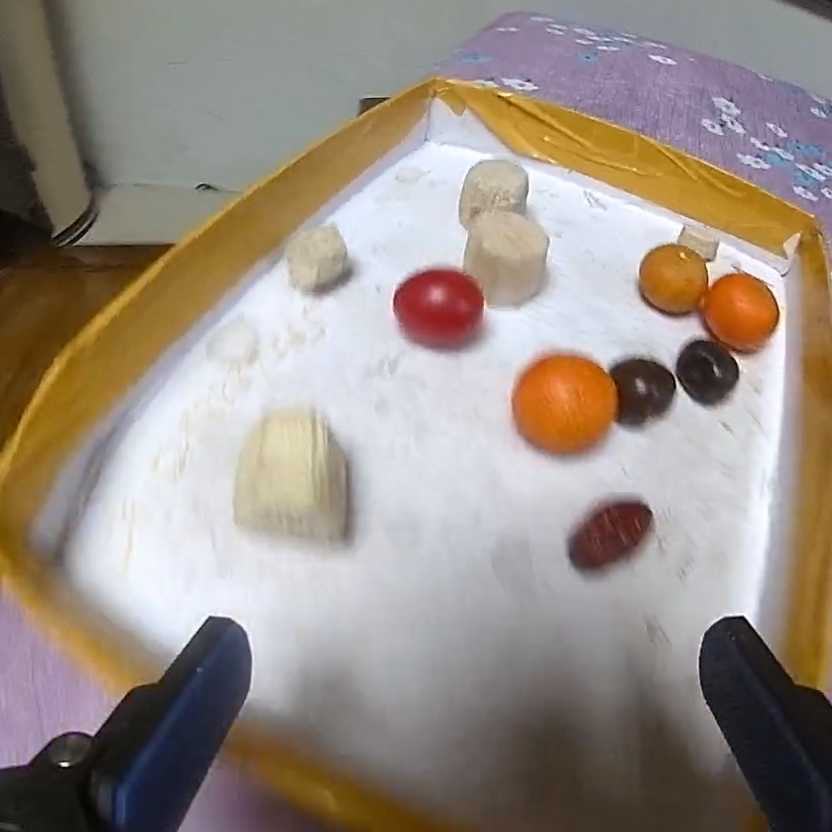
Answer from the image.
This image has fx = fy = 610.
After img = np.flipud(img), which side of the red date at (617, 529) is the dark red round fruit at (434, 304) on, left or right?
Answer:
left
After mirroring the image left-to-right, which would appear higher, the dark red round fruit at (434, 304) or the red date at (617, 529)?
Answer:
the dark red round fruit
In standard image pixel coordinates, would the check x(the dark red round fruit at (434, 304)) < x(the red date at (617, 529)) pass?
Answer:
yes
